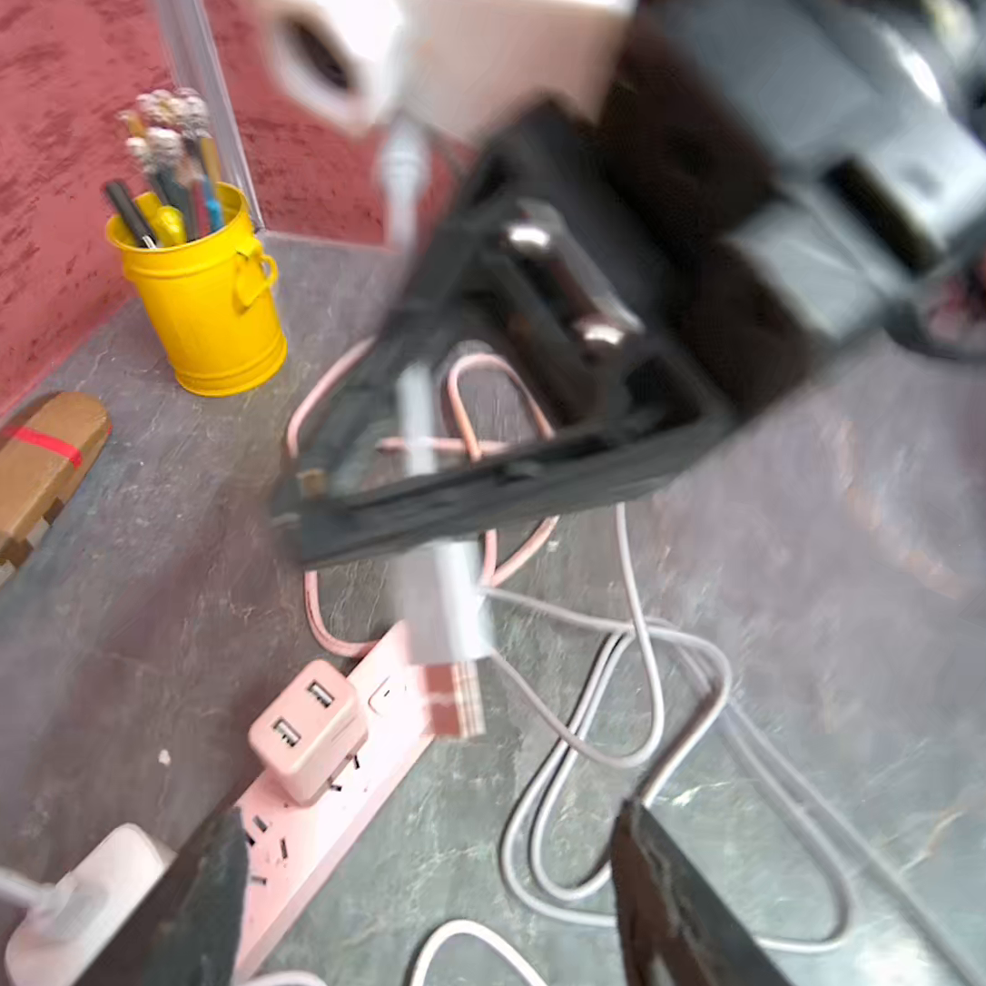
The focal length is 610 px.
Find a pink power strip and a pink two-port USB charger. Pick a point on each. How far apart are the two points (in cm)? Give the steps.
Pink power strip: at (316, 846), depth: about 25.1 cm
Pink two-port USB charger: at (307, 733), depth: about 23.5 cm
Gap across the image: about 5.0 cm
Depth gap = 25.1 - 23.5 = 1.6 cm
Total distance = sqrt(gap across the image^2 + depth gap^2) = sqrt(5.0^2 + 1.6^2) = 5.2 cm
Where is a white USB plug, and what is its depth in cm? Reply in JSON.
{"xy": [443, 610], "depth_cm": 11.7}
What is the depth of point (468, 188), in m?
0.11
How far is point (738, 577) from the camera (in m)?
0.35
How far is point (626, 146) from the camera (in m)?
0.10
